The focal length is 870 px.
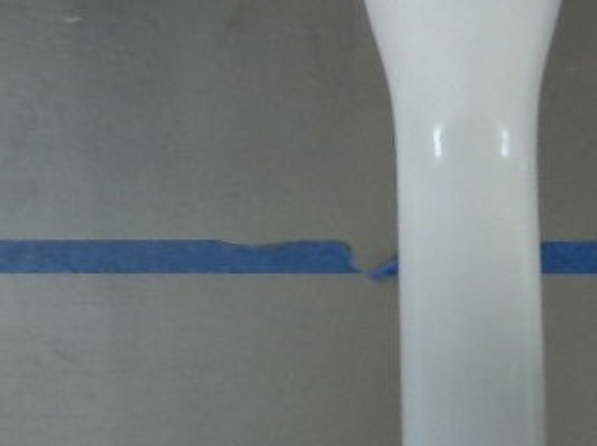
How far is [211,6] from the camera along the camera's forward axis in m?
0.23

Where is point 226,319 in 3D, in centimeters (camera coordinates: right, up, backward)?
(-2.1, -2.8, -26.0)

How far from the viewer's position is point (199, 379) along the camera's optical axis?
0.27 meters

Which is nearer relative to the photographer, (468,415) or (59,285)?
(468,415)

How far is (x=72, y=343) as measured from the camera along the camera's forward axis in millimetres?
268

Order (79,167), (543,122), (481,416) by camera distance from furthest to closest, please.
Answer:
(79,167), (543,122), (481,416)

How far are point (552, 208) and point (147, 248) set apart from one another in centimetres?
11.6

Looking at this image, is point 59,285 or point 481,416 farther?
point 59,285

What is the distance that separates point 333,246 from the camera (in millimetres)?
250

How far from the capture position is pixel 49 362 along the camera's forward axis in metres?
0.27

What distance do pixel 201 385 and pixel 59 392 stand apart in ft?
0.14

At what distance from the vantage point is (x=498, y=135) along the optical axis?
0.474ft

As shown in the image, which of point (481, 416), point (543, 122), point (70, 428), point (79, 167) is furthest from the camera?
point (70, 428)

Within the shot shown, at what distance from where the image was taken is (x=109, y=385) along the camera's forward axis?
10.68 inches

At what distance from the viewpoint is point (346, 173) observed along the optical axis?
9.55 inches

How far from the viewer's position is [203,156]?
0.25 m

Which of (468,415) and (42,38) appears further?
(42,38)

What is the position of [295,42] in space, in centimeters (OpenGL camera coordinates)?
(-0.1, 4.8, -23.3)

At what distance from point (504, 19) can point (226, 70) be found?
0.11 m

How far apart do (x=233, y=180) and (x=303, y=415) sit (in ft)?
0.25

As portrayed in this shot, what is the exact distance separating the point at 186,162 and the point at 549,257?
10.5 centimetres

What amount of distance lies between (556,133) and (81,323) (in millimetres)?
148

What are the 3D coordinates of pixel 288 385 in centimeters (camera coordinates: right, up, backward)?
(-0.3, -4.9, -26.5)
